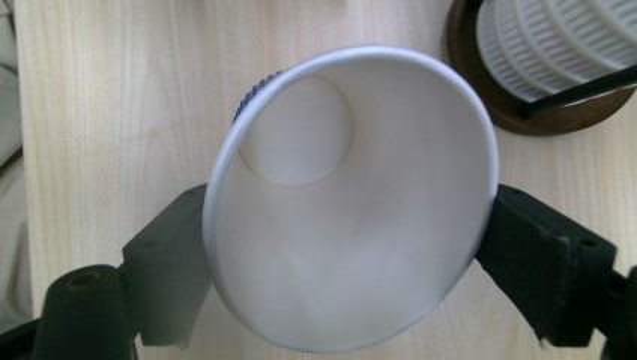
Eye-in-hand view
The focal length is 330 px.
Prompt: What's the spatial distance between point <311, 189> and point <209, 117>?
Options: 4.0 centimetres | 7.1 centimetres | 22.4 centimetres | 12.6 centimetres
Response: 7.1 centimetres

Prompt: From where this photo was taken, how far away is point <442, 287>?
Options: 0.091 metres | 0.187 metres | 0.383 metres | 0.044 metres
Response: 0.091 metres

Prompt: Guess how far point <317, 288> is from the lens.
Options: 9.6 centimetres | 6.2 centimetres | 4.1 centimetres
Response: 9.6 centimetres

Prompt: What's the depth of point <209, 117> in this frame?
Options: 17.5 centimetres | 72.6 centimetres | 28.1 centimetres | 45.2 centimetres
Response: 17.5 centimetres

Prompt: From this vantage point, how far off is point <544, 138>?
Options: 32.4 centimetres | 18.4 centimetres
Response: 18.4 centimetres

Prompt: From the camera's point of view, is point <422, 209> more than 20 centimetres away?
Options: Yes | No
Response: No

